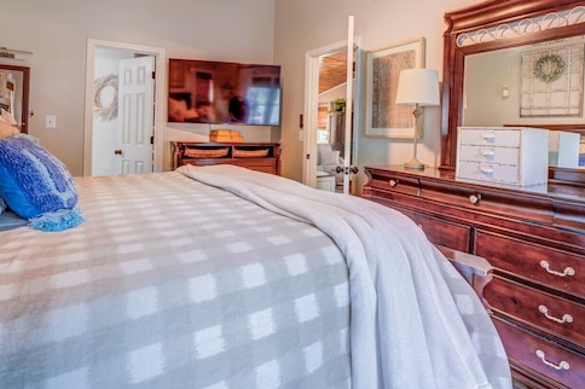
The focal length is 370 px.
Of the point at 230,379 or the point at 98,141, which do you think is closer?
the point at 230,379

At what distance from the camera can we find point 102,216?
1296mm

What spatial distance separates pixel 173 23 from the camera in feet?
13.2

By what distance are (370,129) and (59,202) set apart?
95.1 inches

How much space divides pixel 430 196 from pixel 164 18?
3.48 m

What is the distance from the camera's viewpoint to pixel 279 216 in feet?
4.22

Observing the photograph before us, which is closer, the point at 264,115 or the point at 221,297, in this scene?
the point at 221,297

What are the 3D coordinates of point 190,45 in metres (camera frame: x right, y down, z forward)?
(-1.13, -1.68, 4.14)

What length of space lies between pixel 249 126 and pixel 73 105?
1783 millimetres

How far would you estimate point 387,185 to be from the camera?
232 centimetres

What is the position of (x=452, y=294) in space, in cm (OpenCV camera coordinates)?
(50, 31, 112)

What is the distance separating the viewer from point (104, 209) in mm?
1409

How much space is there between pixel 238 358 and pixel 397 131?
2362 millimetres

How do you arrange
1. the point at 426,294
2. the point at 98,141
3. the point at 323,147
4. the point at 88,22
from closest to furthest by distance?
the point at 426,294, the point at 88,22, the point at 98,141, the point at 323,147

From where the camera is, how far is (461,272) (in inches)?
48.0

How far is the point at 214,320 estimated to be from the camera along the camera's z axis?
2.69 feet

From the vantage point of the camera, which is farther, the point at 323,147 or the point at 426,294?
the point at 323,147

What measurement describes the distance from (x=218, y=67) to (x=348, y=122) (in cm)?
227

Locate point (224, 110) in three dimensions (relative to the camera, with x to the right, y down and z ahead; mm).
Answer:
(-751, -949, 4156)

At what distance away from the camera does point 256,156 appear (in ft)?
13.4

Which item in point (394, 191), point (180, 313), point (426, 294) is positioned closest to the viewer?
point (180, 313)

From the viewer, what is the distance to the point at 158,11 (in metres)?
3.93

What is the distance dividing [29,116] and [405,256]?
3772 mm
